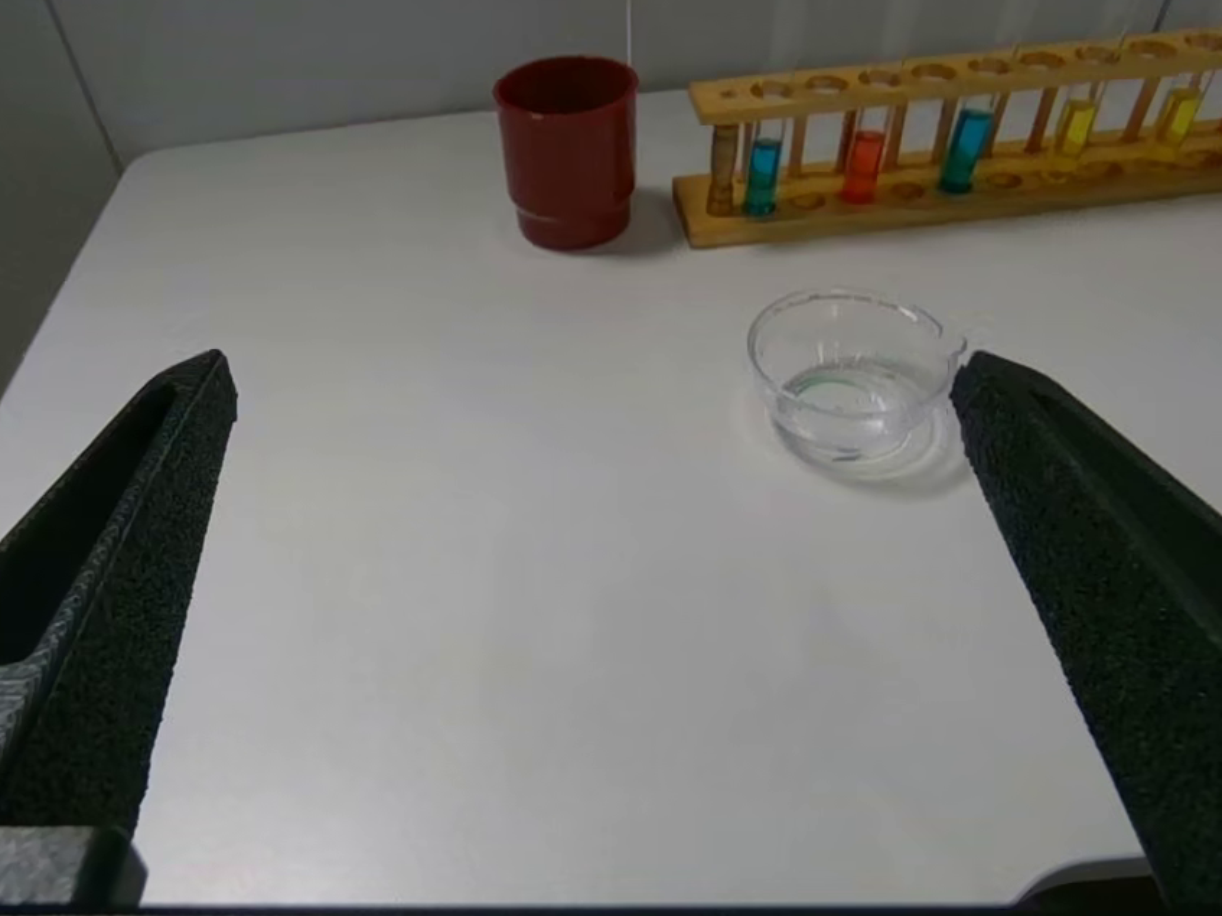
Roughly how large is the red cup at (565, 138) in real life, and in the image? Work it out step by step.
True size ~ 11.4 cm
Edges: (565, 56), (565, 250)
Size in pixels = 250 - 56 = 194 px
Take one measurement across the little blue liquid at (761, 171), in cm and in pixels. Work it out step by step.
True size ~ 4.5 cm
Edges: (758, 216), (765, 138)
Size in pixels = sqrt((765 - 758)**2 + (216 - 138)**2) = 78 px
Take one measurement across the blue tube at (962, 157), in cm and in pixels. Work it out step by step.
True size ~ 4.6 cm
Edges: (953, 192), (976, 110)
Size in pixels = sqrt((976 - 953)**2 + (192 - 110)**2) = 85 px
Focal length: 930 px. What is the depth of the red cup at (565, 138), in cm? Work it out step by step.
Depth = focal length * true size / size in pixels = 930 * 11.4 / 194 = 54.6 cm
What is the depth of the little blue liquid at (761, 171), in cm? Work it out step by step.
Depth = focal length * true size / size in pixels = 930 * 4.5 / 78 = 53.7 cm
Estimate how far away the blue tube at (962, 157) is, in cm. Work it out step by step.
Depth = focal length * true size / size in pixels = 930 * 4.6 / 85 = 50.3 cm
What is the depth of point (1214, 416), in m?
0.41
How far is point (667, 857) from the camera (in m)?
0.29
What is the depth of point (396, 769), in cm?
32.6
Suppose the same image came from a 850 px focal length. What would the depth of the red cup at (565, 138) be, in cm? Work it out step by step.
Depth = focal length * true size / size in pixels = 850 * 11.4 / 194 = 49.9 cm
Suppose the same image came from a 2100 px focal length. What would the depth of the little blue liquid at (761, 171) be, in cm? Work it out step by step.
Depth = focal length * true size / size in pixels = 2100 * 4.5 / 78 = 121.2 cm
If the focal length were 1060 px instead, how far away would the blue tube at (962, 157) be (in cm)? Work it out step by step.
Depth = focal length * true size / size in pixels = 1060 * 4.6 / 85 = 57.4 cm
